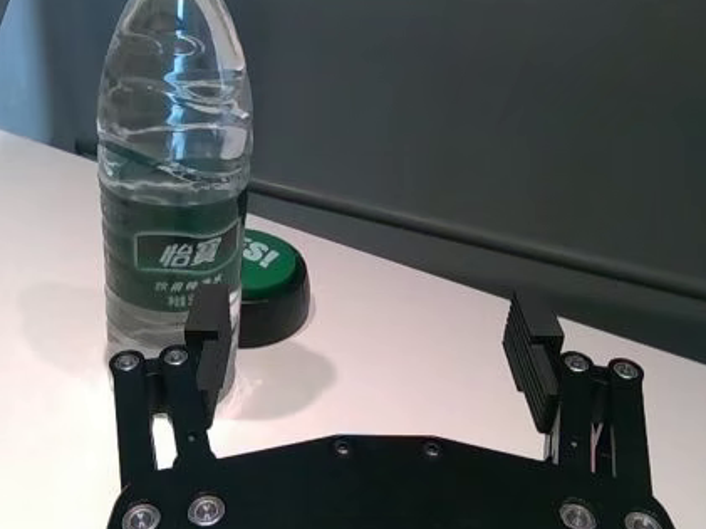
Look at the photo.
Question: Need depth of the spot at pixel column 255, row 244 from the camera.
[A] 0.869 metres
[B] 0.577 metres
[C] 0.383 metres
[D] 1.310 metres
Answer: C

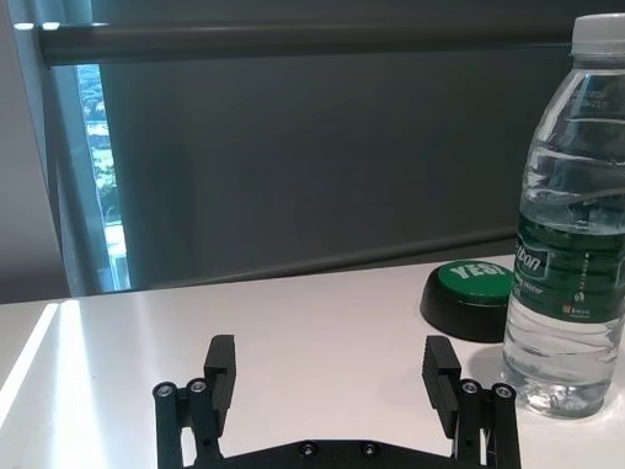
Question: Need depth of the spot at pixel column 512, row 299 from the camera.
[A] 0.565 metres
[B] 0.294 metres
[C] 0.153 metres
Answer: B

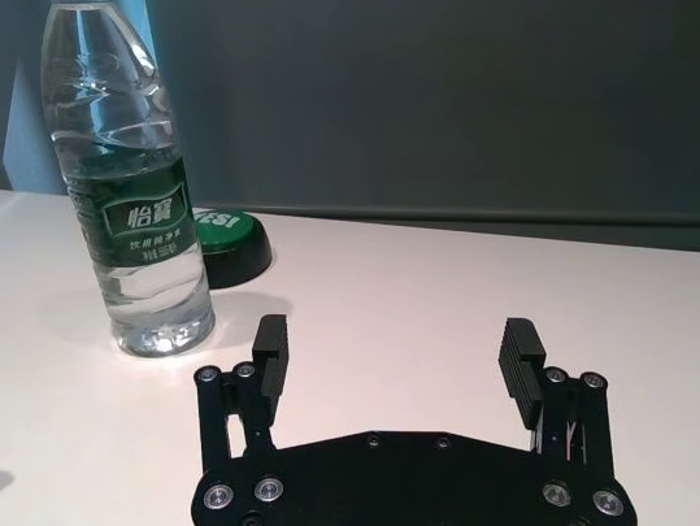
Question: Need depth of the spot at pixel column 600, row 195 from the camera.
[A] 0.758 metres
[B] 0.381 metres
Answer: A

